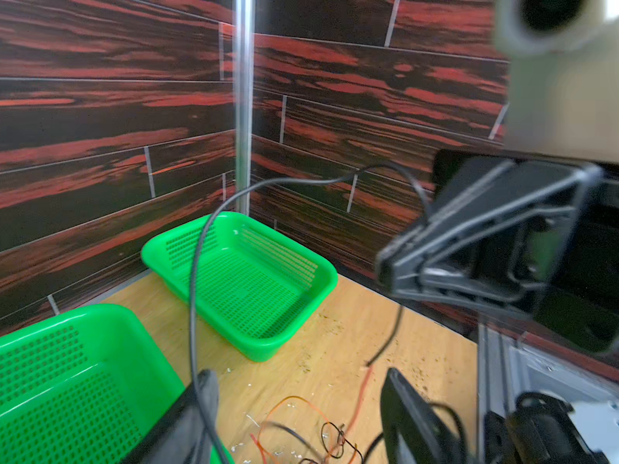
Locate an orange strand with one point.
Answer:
(361, 393)

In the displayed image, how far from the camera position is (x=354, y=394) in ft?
1.463

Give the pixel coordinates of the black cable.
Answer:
(194,261)

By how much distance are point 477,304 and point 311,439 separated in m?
0.375

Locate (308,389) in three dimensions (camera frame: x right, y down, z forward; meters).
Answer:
(-0.003, 0.250, 0.438)

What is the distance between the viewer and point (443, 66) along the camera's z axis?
1.557 feet

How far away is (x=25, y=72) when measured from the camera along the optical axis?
33.2 cm

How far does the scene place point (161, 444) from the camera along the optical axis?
6.1 centimetres

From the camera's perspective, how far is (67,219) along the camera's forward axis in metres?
0.431

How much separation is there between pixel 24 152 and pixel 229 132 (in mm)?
424

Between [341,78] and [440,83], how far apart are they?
0.189 metres

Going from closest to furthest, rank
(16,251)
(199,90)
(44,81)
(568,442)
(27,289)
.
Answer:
(568,442), (44,81), (16,251), (27,289), (199,90)

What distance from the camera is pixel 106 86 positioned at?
1.375 feet

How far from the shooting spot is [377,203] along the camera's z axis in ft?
2.051

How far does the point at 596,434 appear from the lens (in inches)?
12.15

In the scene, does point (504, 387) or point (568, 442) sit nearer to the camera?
point (568, 442)

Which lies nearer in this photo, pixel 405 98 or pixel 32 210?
pixel 32 210

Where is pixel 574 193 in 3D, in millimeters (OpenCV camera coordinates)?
(101, -14, 106)

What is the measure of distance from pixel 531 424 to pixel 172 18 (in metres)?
0.809
